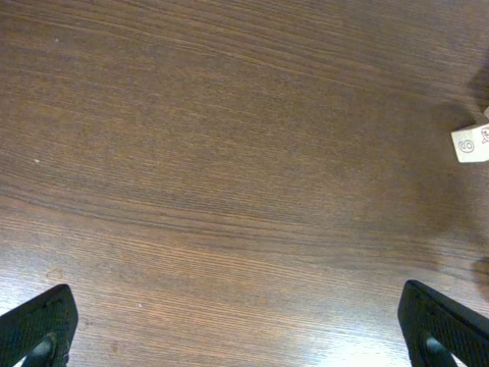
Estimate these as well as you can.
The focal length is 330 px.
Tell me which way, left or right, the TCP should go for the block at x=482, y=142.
Right.
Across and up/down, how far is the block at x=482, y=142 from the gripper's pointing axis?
21.3 cm to the right, 2.1 cm down.
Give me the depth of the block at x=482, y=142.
~28.8 cm.
